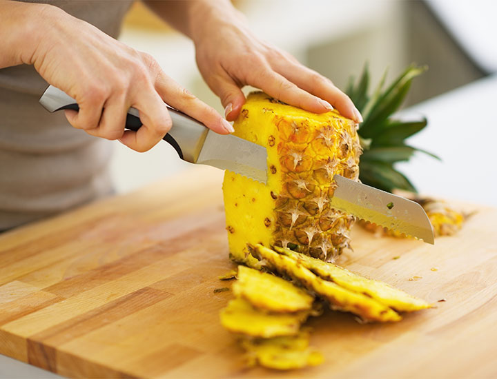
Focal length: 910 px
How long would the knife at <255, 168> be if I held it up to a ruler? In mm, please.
313 millimeters
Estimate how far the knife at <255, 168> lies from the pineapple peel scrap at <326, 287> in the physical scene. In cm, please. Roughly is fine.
13 centimeters
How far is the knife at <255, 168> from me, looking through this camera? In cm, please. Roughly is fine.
70 centimeters
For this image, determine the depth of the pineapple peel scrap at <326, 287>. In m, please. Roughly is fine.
0.61 meters
